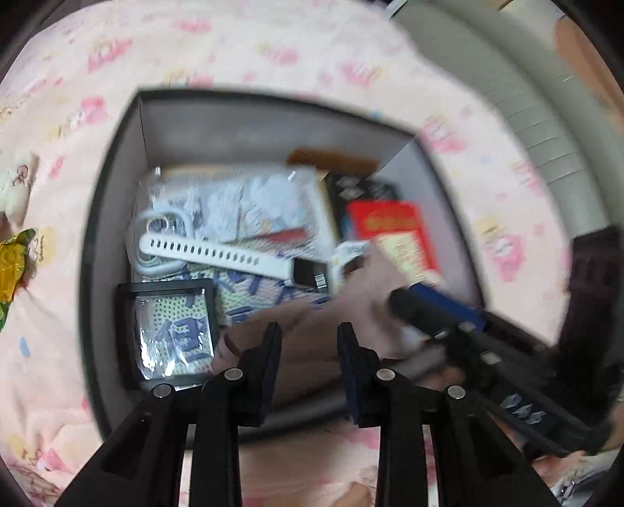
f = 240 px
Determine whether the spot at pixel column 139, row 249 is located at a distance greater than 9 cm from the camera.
Yes.

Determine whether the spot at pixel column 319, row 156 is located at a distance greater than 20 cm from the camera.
Yes.

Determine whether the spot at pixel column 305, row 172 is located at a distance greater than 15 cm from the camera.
Yes.

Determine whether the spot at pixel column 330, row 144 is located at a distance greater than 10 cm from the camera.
Yes.

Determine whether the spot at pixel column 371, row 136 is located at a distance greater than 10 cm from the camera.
Yes.

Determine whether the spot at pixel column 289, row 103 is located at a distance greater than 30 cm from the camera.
No.

